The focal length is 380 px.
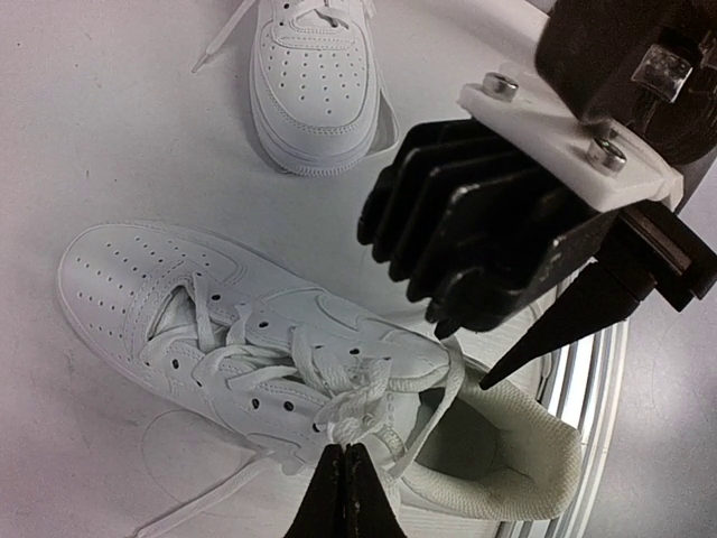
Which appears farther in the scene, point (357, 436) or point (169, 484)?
point (169, 484)

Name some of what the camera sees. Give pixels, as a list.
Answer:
- bunched white lace (355,421)

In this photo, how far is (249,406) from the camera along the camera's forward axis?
13.8cm

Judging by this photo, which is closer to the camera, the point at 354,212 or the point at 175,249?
the point at 175,249

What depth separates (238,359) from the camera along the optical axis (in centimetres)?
13.8

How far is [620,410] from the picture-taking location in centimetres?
27.2

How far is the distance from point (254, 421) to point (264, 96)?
0.188m

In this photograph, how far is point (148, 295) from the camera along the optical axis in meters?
0.152

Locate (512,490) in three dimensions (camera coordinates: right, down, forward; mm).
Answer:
(75, 104, 142)

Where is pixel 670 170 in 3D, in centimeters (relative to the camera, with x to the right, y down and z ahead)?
(7.1, -2.0, 6.1)

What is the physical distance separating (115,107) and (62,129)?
4.7 centimetres

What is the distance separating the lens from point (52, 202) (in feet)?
0.684

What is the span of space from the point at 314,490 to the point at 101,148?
265 mm

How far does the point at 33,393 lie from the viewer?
0.176m

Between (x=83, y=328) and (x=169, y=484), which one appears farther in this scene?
(x=169, y=484)

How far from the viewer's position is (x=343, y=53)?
22.3 centimetres

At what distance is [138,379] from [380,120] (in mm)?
247

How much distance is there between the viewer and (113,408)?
19.1 cm
